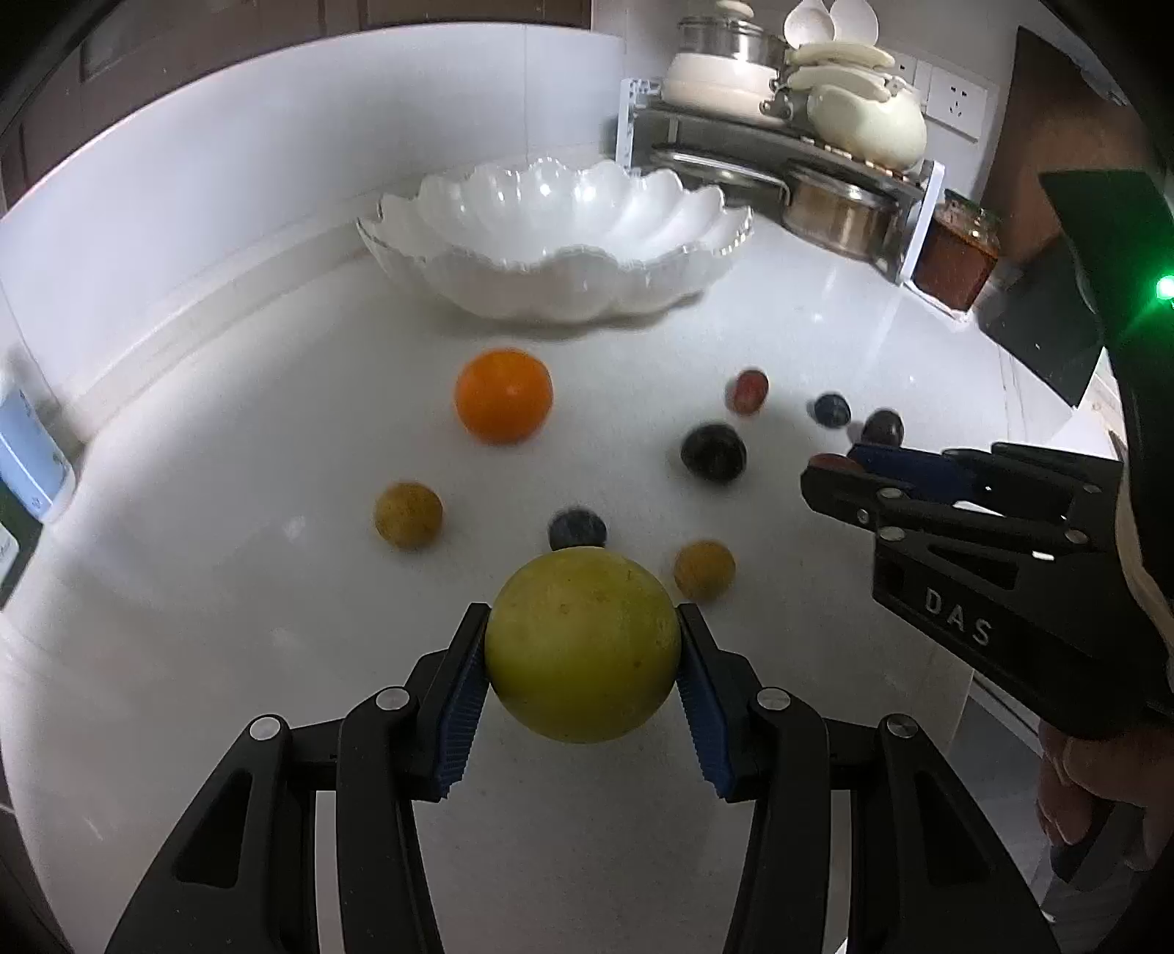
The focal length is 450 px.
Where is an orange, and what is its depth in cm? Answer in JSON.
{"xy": [503, 395], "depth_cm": 18.5}
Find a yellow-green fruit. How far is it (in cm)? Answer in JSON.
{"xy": [580, 634], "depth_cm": 8.8}
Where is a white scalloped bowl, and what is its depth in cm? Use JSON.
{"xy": [548, 240], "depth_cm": 34.7}
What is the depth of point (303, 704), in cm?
12.8
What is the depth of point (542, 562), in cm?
10.3
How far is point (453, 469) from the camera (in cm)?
19.8
